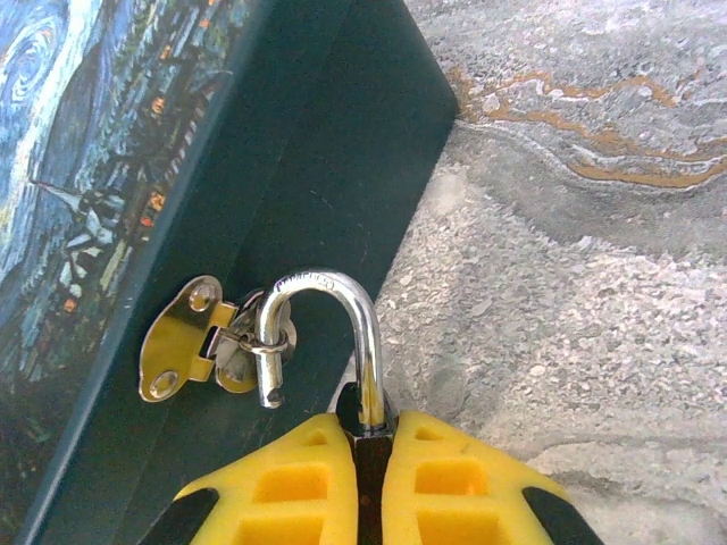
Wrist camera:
Along the camera's viewing axis, the spot at (576, 425) is 100mm out.
In this image, the depth of the painted box at (318, 170) is roughly 88mm.
As the crow flies, the painted box at (318, 170) to the padlock at (366, 370) is 40mm.
